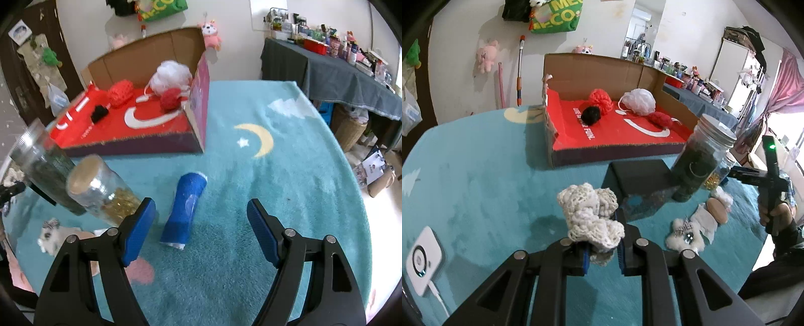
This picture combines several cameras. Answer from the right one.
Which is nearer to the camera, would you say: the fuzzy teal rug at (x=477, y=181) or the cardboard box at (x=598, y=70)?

the fuzzy teal rug

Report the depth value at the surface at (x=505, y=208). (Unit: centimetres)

15.3cm

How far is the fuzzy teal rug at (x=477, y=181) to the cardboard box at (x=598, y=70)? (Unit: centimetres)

37.6cm

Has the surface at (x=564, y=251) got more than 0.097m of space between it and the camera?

no

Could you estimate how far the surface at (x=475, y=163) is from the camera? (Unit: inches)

7.3in

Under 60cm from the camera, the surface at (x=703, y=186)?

yes

